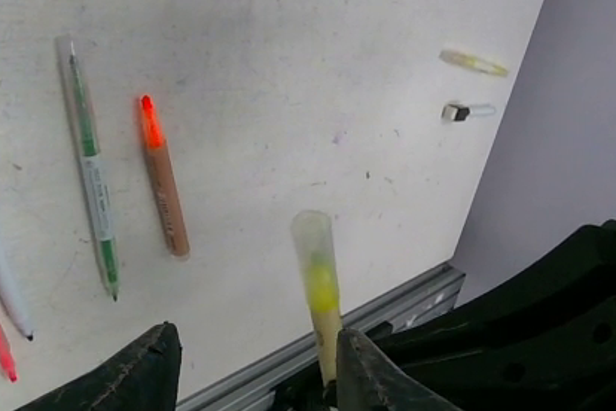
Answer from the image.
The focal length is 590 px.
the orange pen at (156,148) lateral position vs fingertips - 0.06 meters to the left
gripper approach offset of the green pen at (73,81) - 0.14 meters
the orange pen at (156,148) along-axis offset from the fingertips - 0.16 meters
